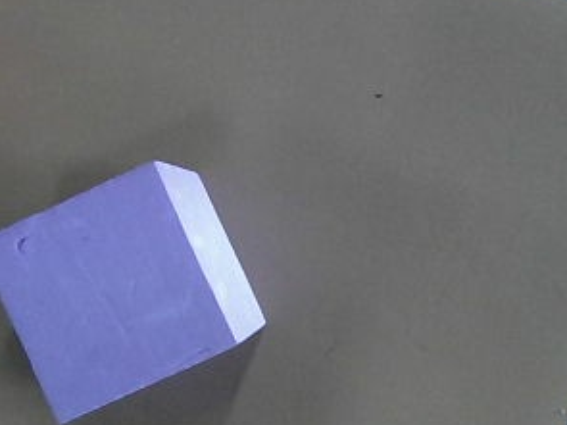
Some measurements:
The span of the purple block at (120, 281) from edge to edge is 3 inches.
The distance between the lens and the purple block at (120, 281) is 10 inches.
